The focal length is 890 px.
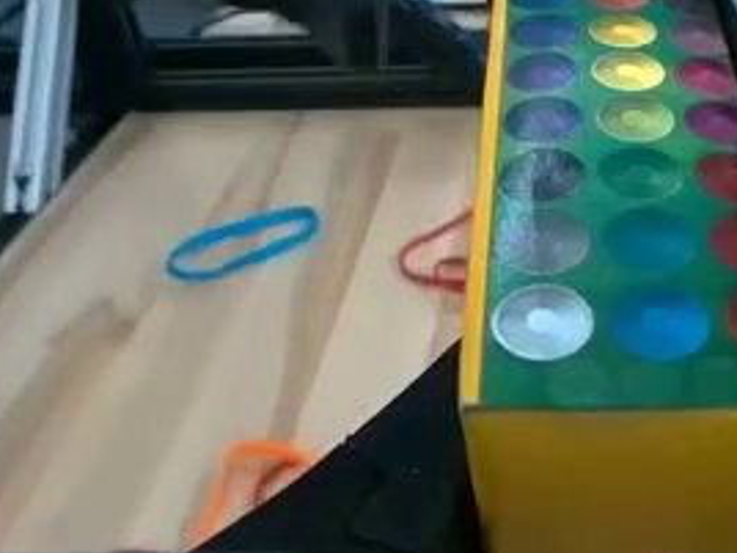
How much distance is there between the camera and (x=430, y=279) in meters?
0.422

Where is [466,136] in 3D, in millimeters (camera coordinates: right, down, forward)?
(57, -82, 519)

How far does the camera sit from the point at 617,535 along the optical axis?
0.224ft

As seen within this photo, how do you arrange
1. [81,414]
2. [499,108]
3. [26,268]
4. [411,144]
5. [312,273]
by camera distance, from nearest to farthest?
[499,108] < [81,414] < [312,273] < [26,268] < [411,144]

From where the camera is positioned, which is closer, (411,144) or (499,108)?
(499,108)

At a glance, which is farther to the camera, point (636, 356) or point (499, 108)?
point (499, 108)

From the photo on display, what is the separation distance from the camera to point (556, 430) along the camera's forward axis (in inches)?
2.41

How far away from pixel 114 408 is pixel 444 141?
9.11 inches

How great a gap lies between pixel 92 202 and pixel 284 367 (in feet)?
0.630

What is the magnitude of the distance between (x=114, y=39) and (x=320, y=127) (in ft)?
0.450

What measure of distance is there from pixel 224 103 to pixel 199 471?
296mm

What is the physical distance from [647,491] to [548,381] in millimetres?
12

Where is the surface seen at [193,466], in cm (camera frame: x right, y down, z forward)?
(-6.3, 7.0, 35.8)

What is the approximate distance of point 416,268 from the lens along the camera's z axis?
0.429m

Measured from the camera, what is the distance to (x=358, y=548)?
0.061 meters

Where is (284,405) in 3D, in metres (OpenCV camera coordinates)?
(-0.031, 0.051, 0.374)

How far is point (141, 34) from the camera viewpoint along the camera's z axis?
1.957ft

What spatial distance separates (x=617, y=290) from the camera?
66 mm

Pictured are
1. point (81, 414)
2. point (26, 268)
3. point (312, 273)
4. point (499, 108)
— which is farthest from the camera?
point (26, 268)

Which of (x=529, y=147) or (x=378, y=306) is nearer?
(x=529, y=147)

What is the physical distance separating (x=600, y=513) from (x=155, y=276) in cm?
40.9

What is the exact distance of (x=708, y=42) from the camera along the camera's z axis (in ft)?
0.282

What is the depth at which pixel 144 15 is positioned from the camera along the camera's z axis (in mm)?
601
